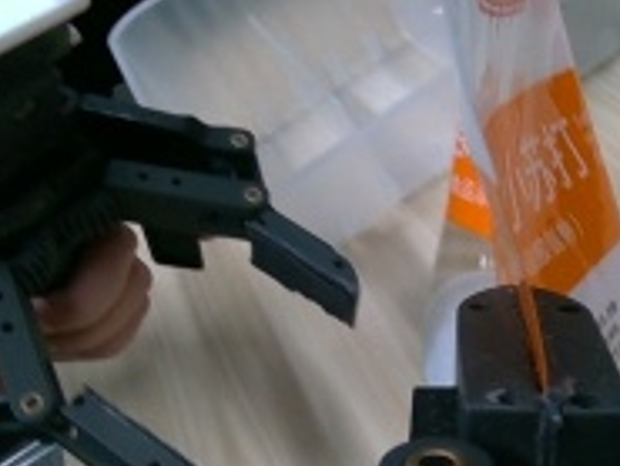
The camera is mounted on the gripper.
Checking the spot at (387, 95) against the spot at (38, 18), the one with less depth is the spot at (38, 18).
Checking the spot at (286, 397) against the spot at (145, 357), the one with less depth is the spot at (286, 397).
Checking the spot at (129, 212) against the spot at (356, 373), the one with less depth is the spot at (129, 212).
Seen from the camera, the spot at (175, 350) lies at a depth of 35 centimeters.
A string stretched from the spot at (175, 350) to the spot at (387, 95) would measure 18 centimeters.
A straight line from the spot at (145, 357) to the spot at (38, 18) would be 19 centimeters long.
